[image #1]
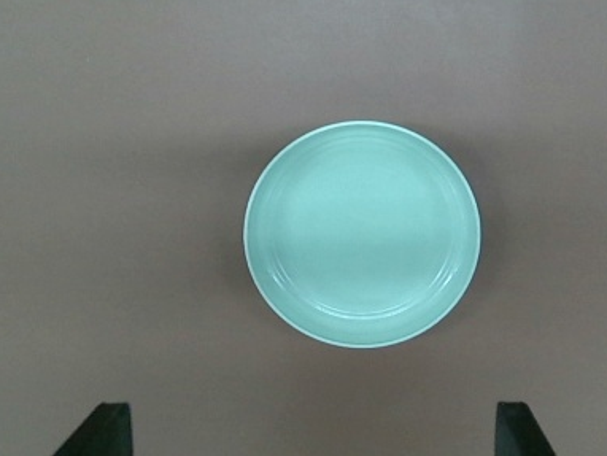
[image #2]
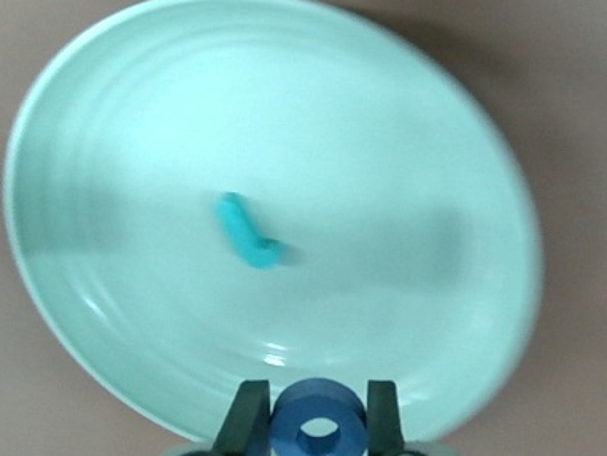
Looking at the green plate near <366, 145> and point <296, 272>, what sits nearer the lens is the green plate near <366, 145>.
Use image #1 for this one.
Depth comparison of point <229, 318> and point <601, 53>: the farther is point <229, 318>.
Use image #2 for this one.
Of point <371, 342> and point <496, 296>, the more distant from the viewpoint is point <371, 342>.
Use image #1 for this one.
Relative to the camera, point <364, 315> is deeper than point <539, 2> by 80 mm.
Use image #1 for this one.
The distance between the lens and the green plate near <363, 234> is 535 mm.
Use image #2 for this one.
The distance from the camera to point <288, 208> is 239 mm.
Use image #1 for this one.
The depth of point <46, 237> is 567 mm.
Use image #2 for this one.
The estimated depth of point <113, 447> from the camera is 339 mm.
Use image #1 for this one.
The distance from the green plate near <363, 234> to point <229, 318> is 146 mm.
